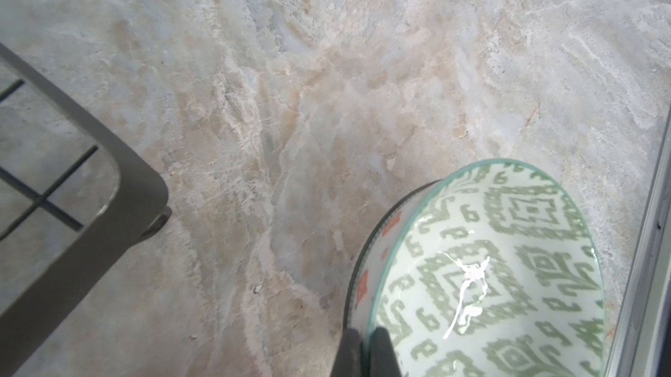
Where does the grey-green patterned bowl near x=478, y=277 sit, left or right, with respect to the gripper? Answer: right
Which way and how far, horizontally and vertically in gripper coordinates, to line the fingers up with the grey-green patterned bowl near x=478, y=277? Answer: right by 5.7 centimetres, down by 2.9 centimetres
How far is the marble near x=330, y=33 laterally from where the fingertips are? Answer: left by 1.8 centimetres
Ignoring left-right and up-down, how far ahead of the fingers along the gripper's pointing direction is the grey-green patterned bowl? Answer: around 5.3 centimetres
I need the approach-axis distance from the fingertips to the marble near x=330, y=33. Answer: around 15.3 centimetres
